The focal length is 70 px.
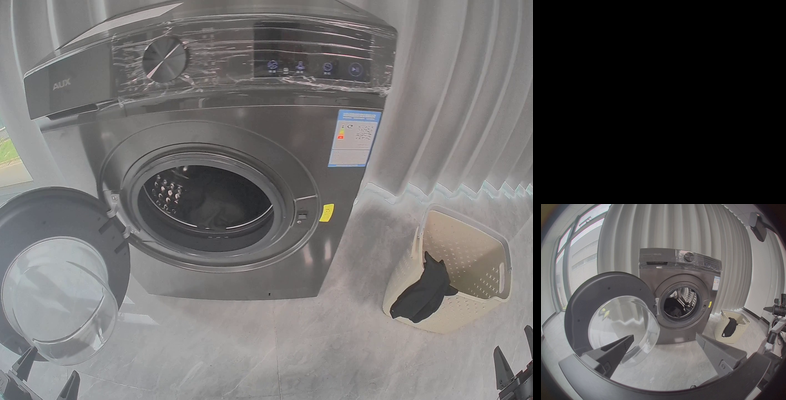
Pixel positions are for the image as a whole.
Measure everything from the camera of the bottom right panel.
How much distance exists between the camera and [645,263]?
34.0 cm

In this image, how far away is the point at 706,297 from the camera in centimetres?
45.9

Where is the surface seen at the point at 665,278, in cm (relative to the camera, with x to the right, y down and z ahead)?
(1.4, -13.9, 38.4)

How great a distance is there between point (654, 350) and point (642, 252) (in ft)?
2.68

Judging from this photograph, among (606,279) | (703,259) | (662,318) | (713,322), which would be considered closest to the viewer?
(606,279)

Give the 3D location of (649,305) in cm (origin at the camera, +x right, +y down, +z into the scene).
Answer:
(-7.5, 1.8, 34.8)

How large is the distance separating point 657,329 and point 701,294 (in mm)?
398

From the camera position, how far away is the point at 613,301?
0.623ft

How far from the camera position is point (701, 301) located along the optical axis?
47.2cm

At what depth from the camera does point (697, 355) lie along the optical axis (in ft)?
1.63

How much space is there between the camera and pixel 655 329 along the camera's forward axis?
30.8cm

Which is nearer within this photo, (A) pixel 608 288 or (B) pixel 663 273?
(A) pixel 608 288

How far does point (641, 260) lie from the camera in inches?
12.79

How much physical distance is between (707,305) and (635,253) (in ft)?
2.96

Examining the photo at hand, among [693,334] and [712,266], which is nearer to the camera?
[712,266]

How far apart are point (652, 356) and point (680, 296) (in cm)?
69.3

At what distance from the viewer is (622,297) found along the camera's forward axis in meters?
0.21
